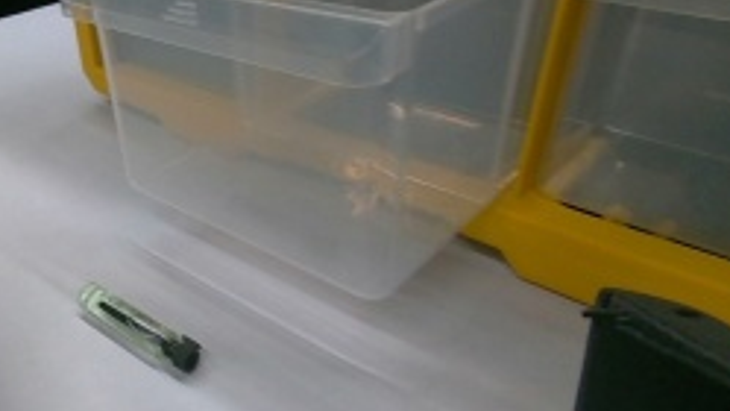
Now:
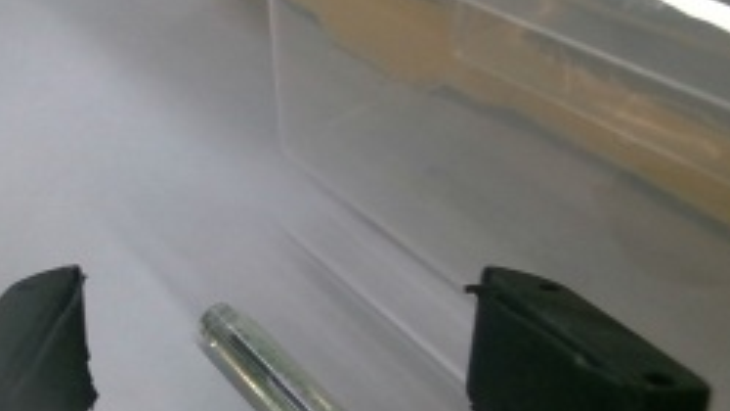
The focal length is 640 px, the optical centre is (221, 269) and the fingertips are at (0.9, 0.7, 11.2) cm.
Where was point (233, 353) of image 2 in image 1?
[103, 313]
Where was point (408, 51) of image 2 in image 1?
[219, 129]
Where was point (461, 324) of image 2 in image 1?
[260, 283]
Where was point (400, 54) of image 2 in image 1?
[214, 132]
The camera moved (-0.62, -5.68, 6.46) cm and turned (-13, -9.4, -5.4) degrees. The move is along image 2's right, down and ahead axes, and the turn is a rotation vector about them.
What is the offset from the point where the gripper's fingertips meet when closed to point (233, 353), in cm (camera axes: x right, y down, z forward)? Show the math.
Same point in image 1: (103, 313)
Lens distortion: small
Corrected for the turn = (103, 313) rotated by (13, 9.4, 5.4) degrees = (212, 161)
Disparity in y = 161 - 353 = -192 px
Pixels from centre = 161 - 269 = -108 px
Depth = (focal length * move down - pixels from centre * move ahead) / disparity = (640 * (-5.68) - (-108) * 6.46) / (-192) = (-3635.2 - (-697.68)) / (-192) = -2937.52 / (-192) = 15.3 cm
Right of the camera = (x - centre x) * depth / focal length = (233 - 221) * 15.3 / 640 = 0.3 cm
Down from the camera = (y - centre y) * depth / focal length = (353 - 269) * 15.3 / 640 = 2.0 cm
Offset = (right, down, depth) - fingertips = (0.3, 2.0, 15.3) - (0.9, 0.7, 11.2) = (-0.6, 1.3, 4.1) cm
Between the fingers? no
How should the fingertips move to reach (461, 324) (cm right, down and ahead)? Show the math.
Same point in image 1: (260, 283)
Lens distortion: small
Corrected for the turn = (260, 283) rotated by (13, 9.4, 5.4) degrees = (375, 143)
Disparity in y = 143 - 324 = -181 px
Pixels from centre = 143 - 269 = -126 px
Depth = (focal length * move down - pixels from centre * move ahead) / disparity = (640 * (-5.68) - (-126) * 6.46) / (-181) = (-3635.2 - (-813.96)) / (-181) = -2821.24 / (-181) = 15.6 cm
Right of the camera = (x - centre x) * depth / focal length = (461 - 221) * 15.6 / 640 = 5.8 cm
Down from the camera = (y - centre y) * depth / focal length = (324 - 269) * 15.6 / 640 = 1.3 cm
Offset = (right, down, depth) - fingertips = (5.8, 1.3, 15.6) - (0.9, 0.7, 11.2) = (4.9, 0.6, 4.4) cm
Between the fingers? no
